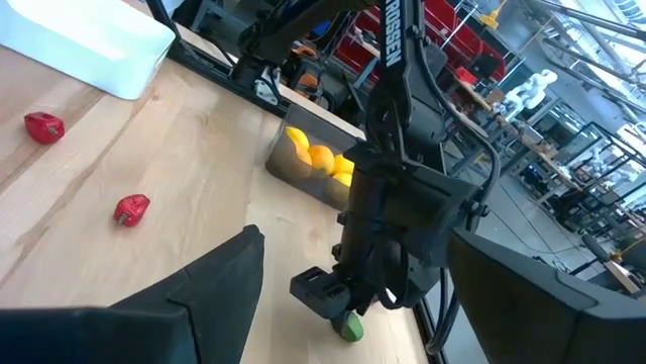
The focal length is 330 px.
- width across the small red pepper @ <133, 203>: 1 inch
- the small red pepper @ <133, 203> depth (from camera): 13 inches
